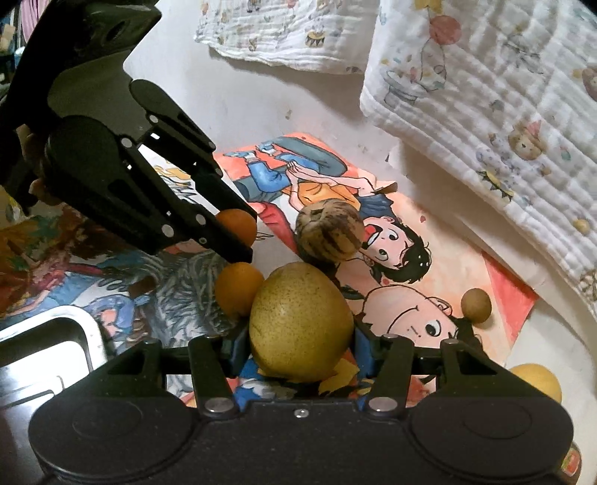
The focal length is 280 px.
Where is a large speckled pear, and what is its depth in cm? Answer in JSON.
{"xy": [300, 324], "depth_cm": 11.5}
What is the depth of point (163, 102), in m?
0.163
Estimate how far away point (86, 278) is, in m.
0.165
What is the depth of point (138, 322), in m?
0.155
